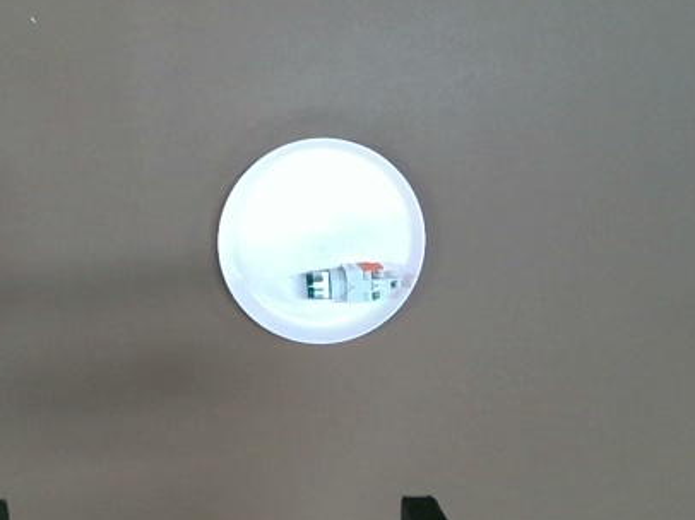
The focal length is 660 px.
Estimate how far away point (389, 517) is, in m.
0.652
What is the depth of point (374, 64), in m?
0.585
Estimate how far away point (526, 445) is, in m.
0.639
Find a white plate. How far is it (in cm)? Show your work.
Position in the image: (320, 206)
Opposite edges: (275, 333), (367, 149)
Apparent size = √((367 − 275)² + (333 − 149)²) = 206 px
Real size ≈ 18.5 cm
Distance = focal length × real size / apparent size = 660 × 18.5 / 206 = 59.3 cm
